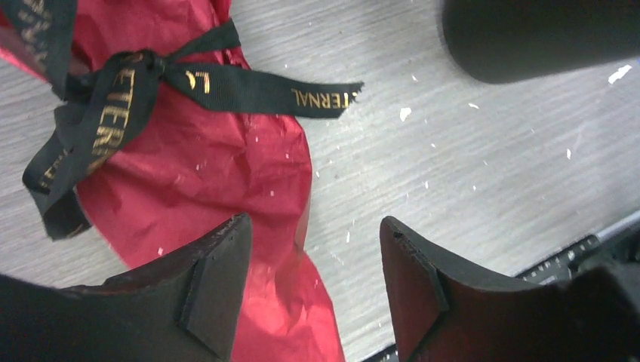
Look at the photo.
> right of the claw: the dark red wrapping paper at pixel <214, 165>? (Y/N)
N
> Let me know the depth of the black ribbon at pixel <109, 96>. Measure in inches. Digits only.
5.2
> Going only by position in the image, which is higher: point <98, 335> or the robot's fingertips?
the robot's fingertips
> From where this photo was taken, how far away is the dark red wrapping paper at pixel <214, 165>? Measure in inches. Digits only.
6.8
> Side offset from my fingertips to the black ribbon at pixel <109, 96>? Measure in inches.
left 3.3
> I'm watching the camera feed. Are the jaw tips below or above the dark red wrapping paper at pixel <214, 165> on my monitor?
below
